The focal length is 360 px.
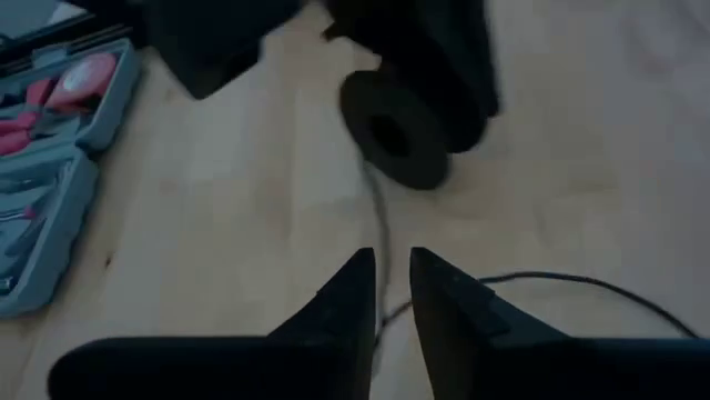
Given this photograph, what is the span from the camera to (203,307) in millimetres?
201

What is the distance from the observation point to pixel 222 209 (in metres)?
0.232

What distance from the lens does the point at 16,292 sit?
216mm

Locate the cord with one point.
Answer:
(377, 211)

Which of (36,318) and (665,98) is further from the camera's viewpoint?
(36,318)

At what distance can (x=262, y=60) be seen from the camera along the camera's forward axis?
11.71 inches

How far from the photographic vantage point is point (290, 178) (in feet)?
0.747

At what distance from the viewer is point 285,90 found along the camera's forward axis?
0.887 feet

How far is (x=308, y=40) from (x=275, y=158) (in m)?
0.117

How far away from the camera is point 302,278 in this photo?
19.2 cm

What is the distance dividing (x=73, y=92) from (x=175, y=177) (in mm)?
147

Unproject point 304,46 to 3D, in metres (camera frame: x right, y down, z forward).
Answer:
(-0.042, -0.126, 0.290)

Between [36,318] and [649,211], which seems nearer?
[649,211]

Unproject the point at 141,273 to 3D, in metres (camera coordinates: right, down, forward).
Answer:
(-0.136, 0.045, 0.226)

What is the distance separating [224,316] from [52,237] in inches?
5.54

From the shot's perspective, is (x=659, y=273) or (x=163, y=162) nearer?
(x=659, y=273)

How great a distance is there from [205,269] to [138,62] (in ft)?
0.780

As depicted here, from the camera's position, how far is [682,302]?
139mm
